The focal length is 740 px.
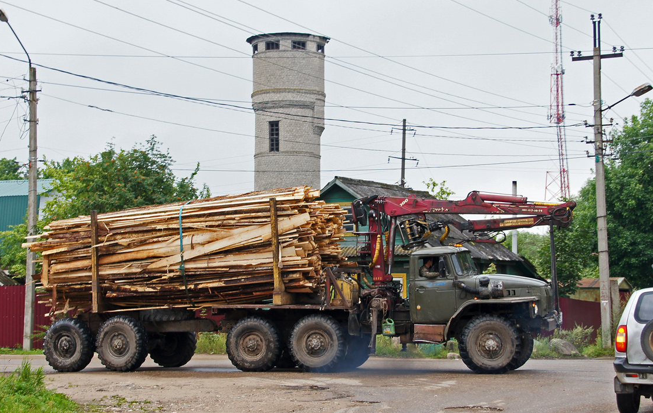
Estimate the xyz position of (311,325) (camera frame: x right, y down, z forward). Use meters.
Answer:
(-0.32, 2.47, 15.30)

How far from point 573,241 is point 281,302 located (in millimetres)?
20904

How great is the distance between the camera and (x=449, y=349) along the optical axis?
70.6 feet

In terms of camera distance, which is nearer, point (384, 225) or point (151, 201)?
point (384, 225)

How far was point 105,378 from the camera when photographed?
14772 mm

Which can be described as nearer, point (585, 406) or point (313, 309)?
point (585, 406)

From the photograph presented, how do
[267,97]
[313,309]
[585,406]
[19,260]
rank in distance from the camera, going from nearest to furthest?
[585,406] → [313,309] → [19,260] → [267,97]

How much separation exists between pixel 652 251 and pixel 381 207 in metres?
24.0

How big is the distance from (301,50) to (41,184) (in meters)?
21.8

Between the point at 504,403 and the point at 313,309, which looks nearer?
the point at 504,403

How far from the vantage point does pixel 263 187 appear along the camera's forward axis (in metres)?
56.4

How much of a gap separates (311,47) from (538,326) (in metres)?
46.0

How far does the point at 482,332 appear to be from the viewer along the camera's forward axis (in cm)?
1451

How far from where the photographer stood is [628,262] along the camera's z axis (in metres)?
36.6

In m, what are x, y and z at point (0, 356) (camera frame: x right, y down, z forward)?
(-9.77, 4.49, 22.00)

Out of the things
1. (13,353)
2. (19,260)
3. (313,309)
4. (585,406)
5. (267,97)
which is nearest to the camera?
(585,406)

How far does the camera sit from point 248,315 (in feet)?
52.4

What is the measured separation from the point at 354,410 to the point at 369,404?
597 millimetres

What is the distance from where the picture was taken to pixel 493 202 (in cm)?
1636

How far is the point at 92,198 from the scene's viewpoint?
2495cm

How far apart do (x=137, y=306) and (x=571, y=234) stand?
22.1 meters

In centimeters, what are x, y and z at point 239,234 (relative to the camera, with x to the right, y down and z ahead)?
(-183, 59, 1558)

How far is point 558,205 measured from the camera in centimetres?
1571
